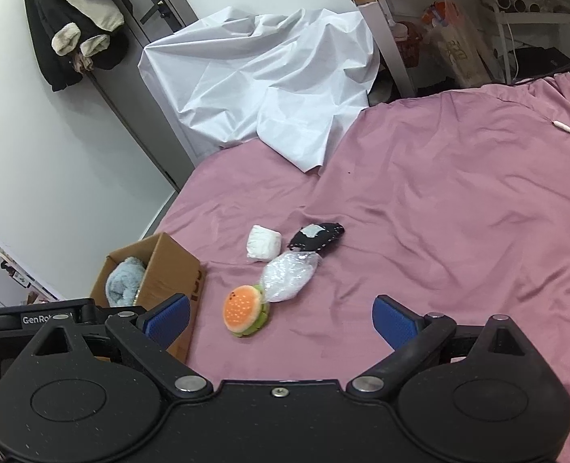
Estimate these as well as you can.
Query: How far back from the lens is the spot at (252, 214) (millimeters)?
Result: 476 mm
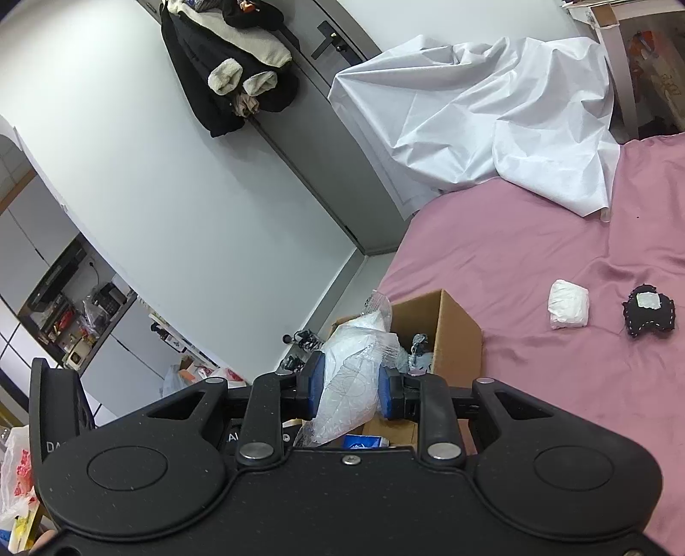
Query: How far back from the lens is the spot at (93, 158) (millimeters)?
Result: 913 mm
